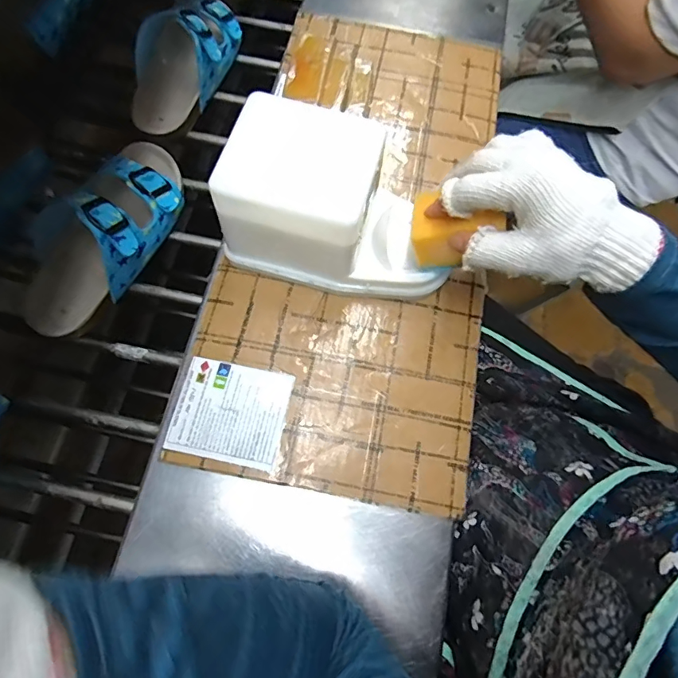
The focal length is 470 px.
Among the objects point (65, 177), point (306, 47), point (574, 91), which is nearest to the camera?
point (306, 47)

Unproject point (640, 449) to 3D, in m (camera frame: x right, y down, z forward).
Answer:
(0.261, 0.096, 0.406)

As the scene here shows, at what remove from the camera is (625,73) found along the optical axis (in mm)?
515

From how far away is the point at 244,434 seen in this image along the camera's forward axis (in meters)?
0.361

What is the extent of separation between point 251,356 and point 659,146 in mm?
608

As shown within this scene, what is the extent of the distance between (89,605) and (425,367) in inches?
11.48

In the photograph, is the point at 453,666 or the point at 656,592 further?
the point at 453,666

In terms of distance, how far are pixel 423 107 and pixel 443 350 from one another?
263 mm

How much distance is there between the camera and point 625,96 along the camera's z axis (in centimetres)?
59.6

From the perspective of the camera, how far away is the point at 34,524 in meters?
0.630

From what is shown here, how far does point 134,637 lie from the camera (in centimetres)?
14.8

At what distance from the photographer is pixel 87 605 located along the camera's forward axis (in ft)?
0.466

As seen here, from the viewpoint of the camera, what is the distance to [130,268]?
435mm

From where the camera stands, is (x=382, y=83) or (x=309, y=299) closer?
(x=309, y=299)

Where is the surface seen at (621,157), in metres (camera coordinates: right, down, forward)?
(0.384, -0.247, 0.636)

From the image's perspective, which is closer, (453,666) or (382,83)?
(453,666)

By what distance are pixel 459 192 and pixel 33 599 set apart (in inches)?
12.04

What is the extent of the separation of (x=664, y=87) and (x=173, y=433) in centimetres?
67.3

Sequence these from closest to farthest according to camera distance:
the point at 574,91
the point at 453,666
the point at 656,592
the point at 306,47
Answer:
1. the point at 656,592
2. the point at 453,666
3. the point at 306,47
4. the point at 574,91

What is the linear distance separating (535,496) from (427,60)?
45.4 centimetres

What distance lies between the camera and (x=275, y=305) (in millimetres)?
400

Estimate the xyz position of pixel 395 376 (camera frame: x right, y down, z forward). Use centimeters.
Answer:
(4.6, 3.0, 38.3)

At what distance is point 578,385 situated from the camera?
0.479 m
